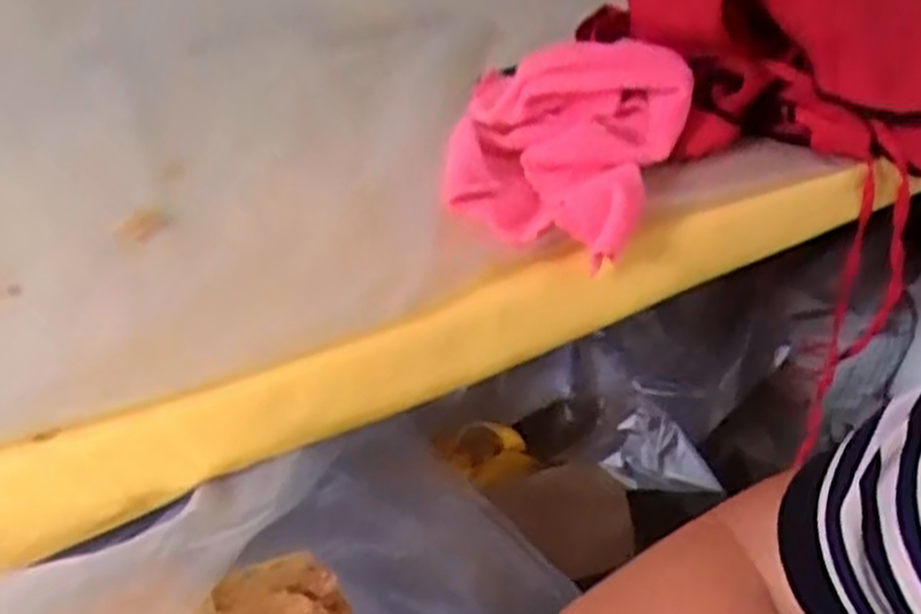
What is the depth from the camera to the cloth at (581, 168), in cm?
66.1
